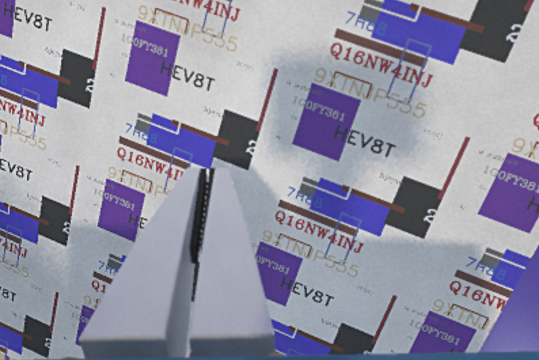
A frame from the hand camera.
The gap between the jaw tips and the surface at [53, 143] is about eight centimetres.
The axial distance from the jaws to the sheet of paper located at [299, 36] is three centimetres.
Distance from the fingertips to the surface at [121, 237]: seven centimetres.
